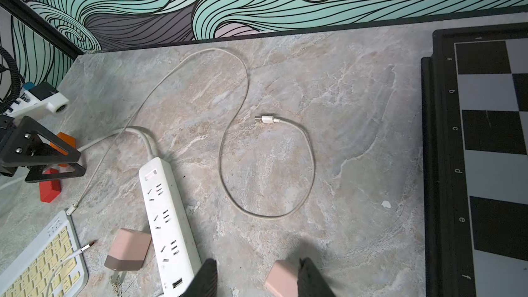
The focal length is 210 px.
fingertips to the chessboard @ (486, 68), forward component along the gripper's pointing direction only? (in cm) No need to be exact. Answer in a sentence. To be level with the chessboard @ (486, 68), the gripper must still advance 16 centimetres.
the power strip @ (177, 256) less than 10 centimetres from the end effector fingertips no
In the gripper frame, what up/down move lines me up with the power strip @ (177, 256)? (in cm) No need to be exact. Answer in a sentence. The up/down move of the end effector in its own frame that lines it up with the power strip @ (177, 256) is 13 centimetres down.
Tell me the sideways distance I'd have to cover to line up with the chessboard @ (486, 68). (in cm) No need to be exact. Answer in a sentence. With respect to the gripper tips, the lateral displacement of the chessboard @ (486, 68) is 23 centimetres to the right.
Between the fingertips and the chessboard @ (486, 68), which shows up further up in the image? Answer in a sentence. The chessboard @ (486, 68) is further up in the image.
